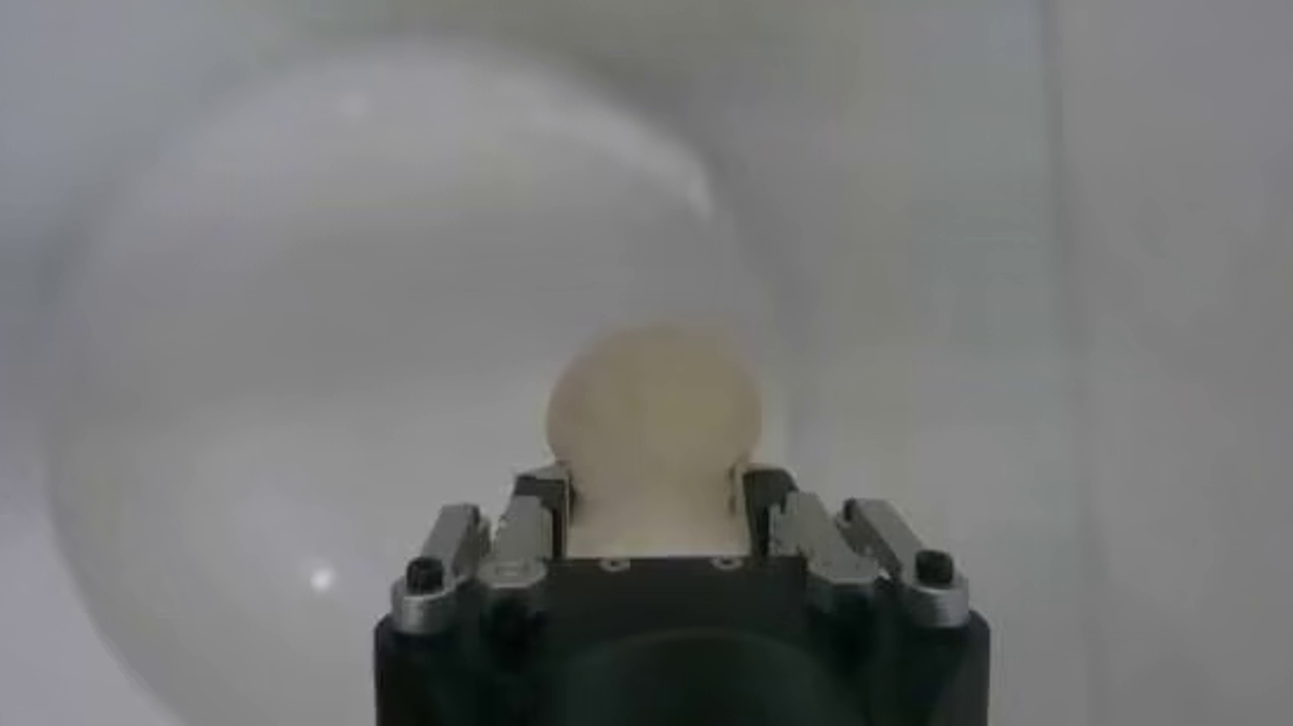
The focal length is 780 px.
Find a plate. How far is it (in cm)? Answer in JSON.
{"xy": [280, 334], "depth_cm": 33.2}
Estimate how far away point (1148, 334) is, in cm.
39.6
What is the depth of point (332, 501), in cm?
33.6
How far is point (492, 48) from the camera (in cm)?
36.1
